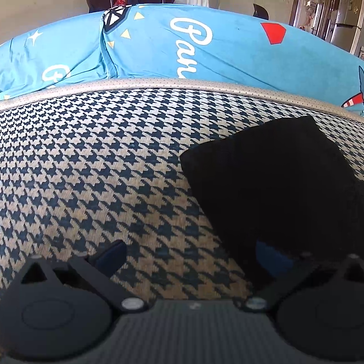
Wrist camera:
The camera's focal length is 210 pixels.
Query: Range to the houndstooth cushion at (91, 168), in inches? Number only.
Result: 8.8
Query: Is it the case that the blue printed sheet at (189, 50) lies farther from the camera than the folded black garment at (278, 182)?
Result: yep
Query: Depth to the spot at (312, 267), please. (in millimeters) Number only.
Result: 74
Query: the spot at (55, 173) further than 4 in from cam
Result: yep
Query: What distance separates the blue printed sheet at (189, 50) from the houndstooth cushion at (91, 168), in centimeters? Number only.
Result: 29.4
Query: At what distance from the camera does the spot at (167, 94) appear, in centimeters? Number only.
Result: 33.8
